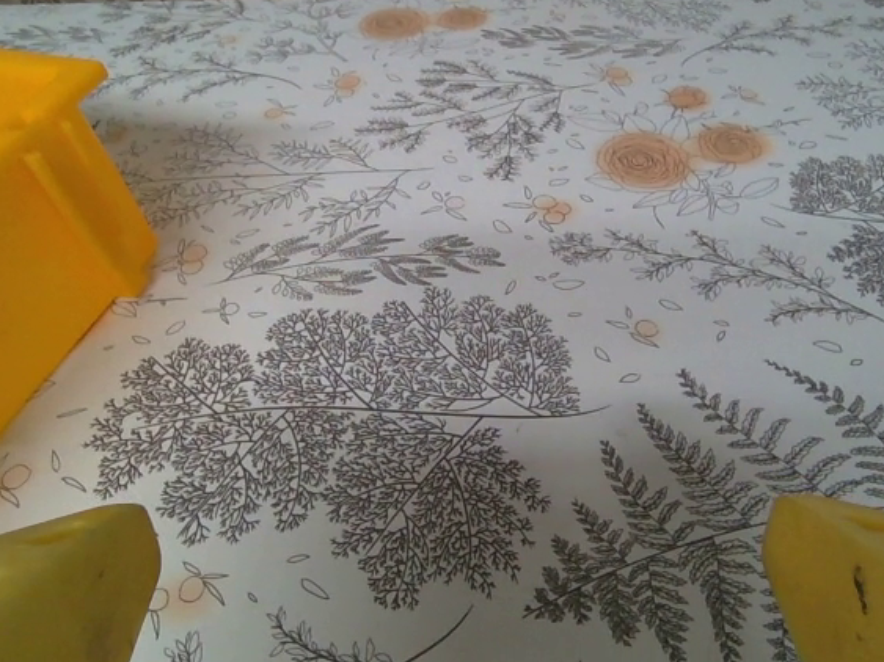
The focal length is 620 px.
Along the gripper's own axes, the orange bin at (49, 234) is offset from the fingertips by 12.5 cm left, 1.0 cm up and 10.9 cm forward.
